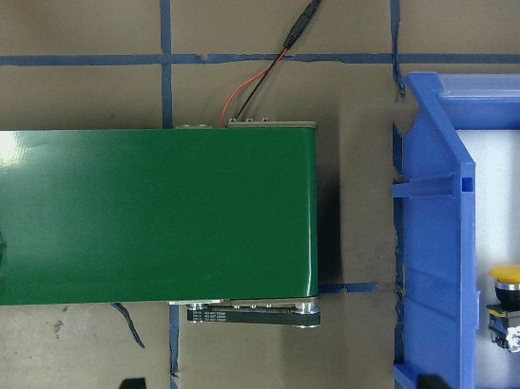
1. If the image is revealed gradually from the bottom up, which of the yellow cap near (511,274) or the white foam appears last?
the white foam
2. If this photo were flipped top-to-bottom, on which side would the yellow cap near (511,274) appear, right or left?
right
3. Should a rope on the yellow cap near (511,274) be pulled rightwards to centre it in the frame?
no
